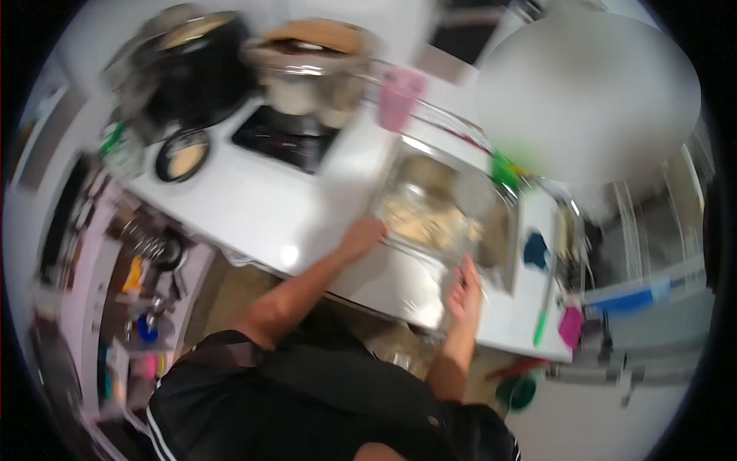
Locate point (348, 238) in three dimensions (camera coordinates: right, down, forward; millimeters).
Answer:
(-24, 10, 435)

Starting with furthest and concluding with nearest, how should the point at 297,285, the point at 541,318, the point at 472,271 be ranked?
the point at 541,318 → the point at 472,271 → the point at 297,285

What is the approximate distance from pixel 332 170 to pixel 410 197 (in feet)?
1.062

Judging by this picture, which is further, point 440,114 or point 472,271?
point 440,114

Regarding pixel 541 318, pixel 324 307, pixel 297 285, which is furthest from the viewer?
pixel 324 307

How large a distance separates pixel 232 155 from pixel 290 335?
0.700m

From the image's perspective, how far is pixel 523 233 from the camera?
1.934 feet

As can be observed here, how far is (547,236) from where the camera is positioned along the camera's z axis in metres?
0.591

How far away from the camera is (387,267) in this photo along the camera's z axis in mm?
517

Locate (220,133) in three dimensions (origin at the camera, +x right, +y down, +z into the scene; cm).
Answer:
(-34.7, -24.4, 46.3)

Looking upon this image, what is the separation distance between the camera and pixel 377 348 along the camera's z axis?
1.208 m

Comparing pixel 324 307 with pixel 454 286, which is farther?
pixel 324 307

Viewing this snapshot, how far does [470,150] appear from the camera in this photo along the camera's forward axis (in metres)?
0.673

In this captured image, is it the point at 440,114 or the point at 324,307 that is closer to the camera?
the point at 440,114

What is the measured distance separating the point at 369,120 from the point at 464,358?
66.1cm

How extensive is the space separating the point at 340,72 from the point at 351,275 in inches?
17.78

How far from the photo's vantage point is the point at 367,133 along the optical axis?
24.73 inches

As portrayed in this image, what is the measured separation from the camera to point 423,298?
50.8 cm

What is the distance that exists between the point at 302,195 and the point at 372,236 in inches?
8.76

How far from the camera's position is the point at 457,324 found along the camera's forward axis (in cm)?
40.5

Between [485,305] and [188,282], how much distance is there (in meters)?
1.465

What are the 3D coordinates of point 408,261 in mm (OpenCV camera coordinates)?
(107, 67, 529)

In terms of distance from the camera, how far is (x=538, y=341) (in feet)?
1.566
